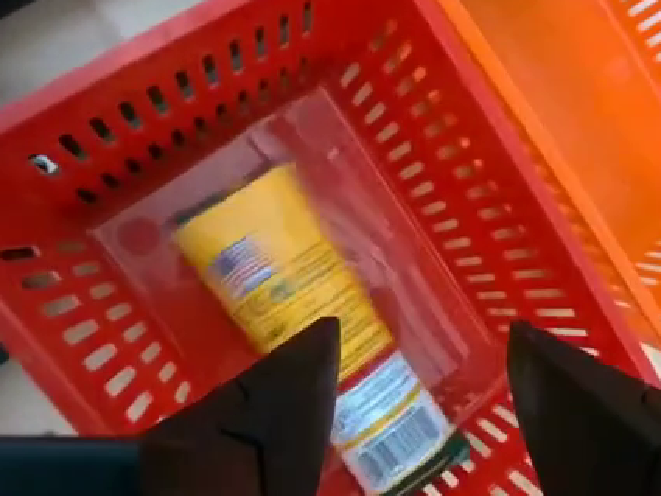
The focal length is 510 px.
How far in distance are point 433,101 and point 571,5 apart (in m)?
0.096

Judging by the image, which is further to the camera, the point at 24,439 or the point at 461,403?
the point at 461,403

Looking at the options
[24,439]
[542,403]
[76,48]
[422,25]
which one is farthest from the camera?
[76,48]

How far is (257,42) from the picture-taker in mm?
123

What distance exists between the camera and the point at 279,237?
13.6 centimetres

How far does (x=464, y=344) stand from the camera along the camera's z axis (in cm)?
17.5

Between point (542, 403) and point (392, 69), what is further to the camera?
point (392, 69)

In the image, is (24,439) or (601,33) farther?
(601,33)

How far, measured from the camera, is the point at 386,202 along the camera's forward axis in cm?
17.0

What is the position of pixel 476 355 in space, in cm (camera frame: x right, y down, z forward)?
(5.3, 3.8, 17.6)

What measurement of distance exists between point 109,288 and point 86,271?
0.037 ft

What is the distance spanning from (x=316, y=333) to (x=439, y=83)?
0.073 meters

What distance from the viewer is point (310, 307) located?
0.430 feet

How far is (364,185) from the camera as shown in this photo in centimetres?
16.8

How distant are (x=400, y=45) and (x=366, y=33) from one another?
0.011 m

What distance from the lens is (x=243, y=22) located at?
11.2 centimetres

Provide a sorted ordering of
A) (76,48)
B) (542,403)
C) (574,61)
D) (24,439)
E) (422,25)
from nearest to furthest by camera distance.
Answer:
(24,439), (542,403), (422,25), (76,48), (574,61)

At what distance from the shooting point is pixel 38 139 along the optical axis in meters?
0.104

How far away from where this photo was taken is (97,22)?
155mm

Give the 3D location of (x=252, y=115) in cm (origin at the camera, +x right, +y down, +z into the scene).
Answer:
(-2.3, -4.0, 15.6)

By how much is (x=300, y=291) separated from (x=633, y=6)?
17.0 centimetres

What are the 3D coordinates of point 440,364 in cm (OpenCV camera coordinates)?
(3.9, 4.1, 17.3)

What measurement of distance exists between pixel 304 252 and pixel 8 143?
67mm
